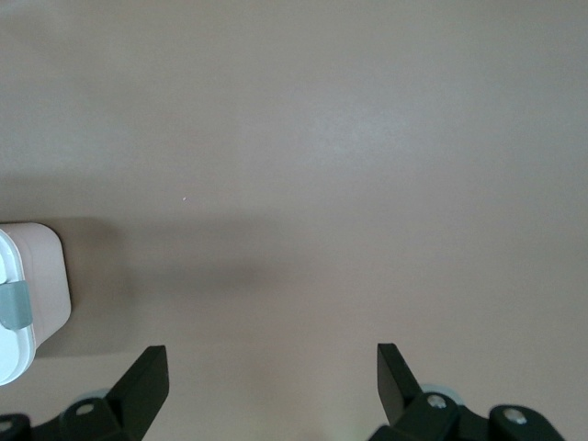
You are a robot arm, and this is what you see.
Say the depth of pixel 422,402.
10.5 cm.

camera to the point near 13,305 longer than camera to pixel 333,126?
No.

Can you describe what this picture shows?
Two black gripper fingers reach in from the bottom over a plain, beige-grey surface, with a pale container with a grey-blue latch partly visible at the left edge.

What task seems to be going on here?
Possibly reaching for a container

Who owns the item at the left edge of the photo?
I can't tell from the photo who owns it.

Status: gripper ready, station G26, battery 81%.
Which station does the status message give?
The status message gives station G26.

Pixel 30,217 — depth?
61.8 cm.

